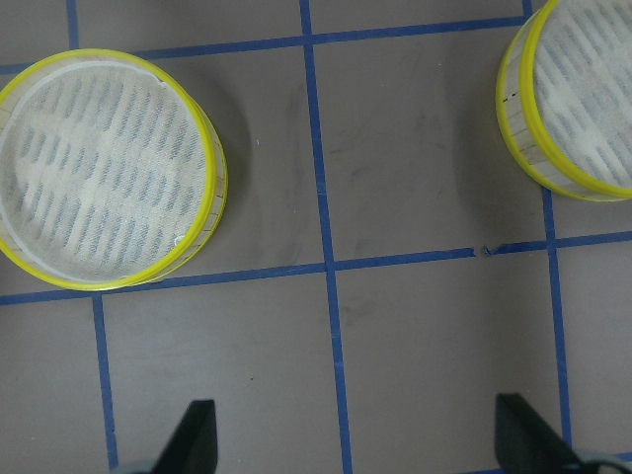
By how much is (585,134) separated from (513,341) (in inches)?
8.88

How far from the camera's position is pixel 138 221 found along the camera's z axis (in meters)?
0.444

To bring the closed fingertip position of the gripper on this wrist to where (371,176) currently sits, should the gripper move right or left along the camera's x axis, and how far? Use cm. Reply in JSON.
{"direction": "right", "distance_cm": 4.1}

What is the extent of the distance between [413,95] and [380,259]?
0.176 meters

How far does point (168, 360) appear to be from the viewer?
47.5cm

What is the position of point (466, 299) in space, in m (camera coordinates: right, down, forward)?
(0.153, 0.070, 0.483)

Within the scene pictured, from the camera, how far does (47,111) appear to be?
1.420 ft

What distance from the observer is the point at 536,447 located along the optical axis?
0.383ft

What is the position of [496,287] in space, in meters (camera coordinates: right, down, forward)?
(0.185, 0.057, 0.484)

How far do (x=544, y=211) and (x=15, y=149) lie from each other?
53.3 centimetres

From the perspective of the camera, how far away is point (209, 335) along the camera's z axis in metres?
0.476

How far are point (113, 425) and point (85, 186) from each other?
0.816 ft

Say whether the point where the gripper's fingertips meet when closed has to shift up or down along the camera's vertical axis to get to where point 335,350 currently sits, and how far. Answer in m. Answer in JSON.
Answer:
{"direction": "down", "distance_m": 0.062}

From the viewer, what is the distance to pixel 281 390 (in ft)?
1.572

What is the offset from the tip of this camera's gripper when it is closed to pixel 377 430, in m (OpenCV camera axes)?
(0.048, 0.148, 0.323)

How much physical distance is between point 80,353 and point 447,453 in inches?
15.76

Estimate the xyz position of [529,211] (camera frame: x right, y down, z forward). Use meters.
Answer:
(0.221, -0.024, 0.485)

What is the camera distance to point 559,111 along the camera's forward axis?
1.511 feet

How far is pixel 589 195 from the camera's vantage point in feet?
1.480

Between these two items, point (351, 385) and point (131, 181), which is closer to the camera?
point (131, 181)

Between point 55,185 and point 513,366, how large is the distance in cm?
50.0

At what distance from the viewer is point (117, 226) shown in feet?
1.455

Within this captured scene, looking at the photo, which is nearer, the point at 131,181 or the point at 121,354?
the point at 131,181

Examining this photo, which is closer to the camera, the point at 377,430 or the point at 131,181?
the point at 131,181

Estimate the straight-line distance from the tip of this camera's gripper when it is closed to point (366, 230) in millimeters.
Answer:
328
